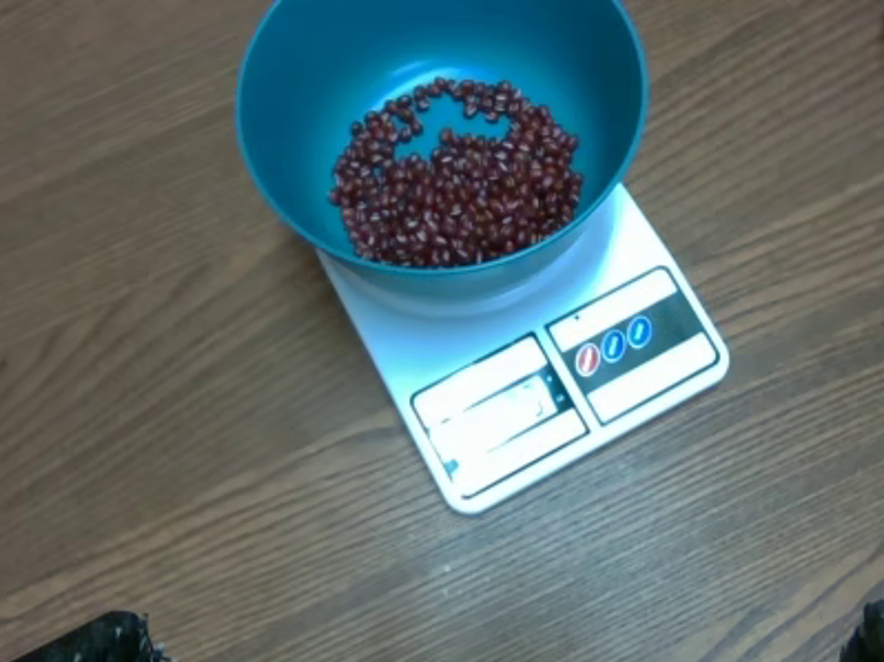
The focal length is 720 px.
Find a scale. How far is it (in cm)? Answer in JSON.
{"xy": [530, 368], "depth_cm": 34.4}
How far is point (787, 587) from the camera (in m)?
0.332
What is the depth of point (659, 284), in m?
0.353
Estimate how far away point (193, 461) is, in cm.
35.8
